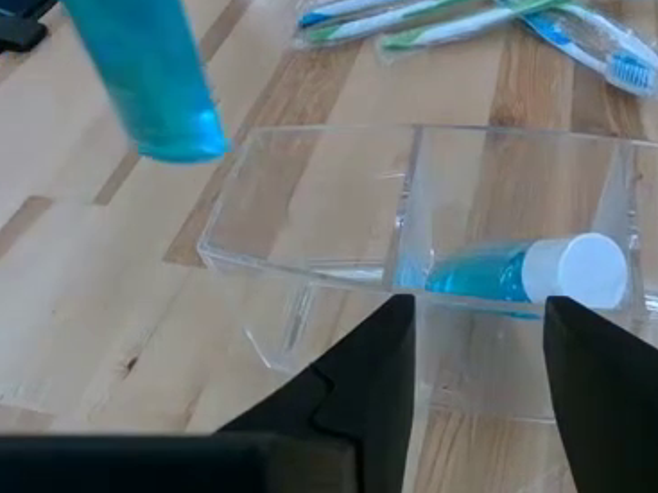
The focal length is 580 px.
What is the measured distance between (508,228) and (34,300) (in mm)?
212

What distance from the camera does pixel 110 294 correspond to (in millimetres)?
273

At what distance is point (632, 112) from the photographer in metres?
0.290

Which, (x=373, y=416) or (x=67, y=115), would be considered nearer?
(x=373, y=416)

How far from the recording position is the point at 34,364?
258mm

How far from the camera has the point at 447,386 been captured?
0.213m

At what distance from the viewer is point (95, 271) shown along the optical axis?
283 millimetres

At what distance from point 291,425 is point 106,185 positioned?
11.01 inches

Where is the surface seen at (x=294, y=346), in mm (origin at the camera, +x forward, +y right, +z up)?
(241, -12, -40)

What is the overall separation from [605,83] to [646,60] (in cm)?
2.5

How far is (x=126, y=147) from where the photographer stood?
333 millimetres

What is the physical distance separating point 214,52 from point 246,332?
20.7cm

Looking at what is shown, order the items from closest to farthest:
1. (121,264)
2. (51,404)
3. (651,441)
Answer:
(651,441) → (51,404) → (121,264)

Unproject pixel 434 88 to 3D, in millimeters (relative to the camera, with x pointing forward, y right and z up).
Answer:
(325, 61, 91)

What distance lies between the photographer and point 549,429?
0.202 metres

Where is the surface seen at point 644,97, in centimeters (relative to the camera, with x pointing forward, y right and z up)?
(29.5, 17.5, 8.2)

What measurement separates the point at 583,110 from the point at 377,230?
136 mm

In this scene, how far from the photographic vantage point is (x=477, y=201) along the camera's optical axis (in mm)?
270

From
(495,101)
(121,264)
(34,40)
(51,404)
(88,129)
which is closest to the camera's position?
(51,404)

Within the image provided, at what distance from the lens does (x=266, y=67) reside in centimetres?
36.1

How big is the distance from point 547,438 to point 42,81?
13.93 inches

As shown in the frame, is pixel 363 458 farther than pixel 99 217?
No

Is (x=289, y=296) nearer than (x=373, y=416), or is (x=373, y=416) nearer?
(x=373, y=416)
